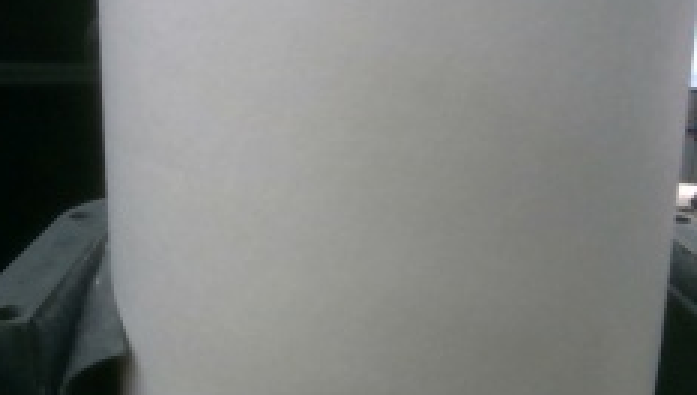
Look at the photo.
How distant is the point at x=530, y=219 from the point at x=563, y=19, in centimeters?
1.6 centimeters
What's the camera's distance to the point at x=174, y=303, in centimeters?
6.2 centimeters
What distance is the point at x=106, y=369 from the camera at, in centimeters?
7.0 centimeters
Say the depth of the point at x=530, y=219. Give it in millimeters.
56 millimeters
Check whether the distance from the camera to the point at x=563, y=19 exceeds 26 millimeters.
yes
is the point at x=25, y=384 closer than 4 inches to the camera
yes
